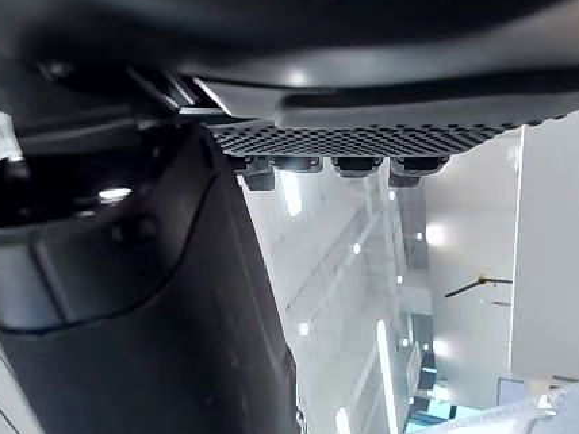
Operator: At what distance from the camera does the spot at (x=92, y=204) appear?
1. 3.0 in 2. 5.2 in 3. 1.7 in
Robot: 3. 1.7 in
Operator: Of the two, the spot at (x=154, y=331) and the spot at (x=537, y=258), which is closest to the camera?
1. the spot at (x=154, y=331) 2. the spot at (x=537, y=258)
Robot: 1. the spot at (x=154, y=331)
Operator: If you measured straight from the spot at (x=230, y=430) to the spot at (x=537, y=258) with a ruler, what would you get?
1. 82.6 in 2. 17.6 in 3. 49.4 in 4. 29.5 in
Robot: 3. 49.4 in
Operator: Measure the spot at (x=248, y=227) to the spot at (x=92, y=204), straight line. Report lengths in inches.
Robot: 0.9 in
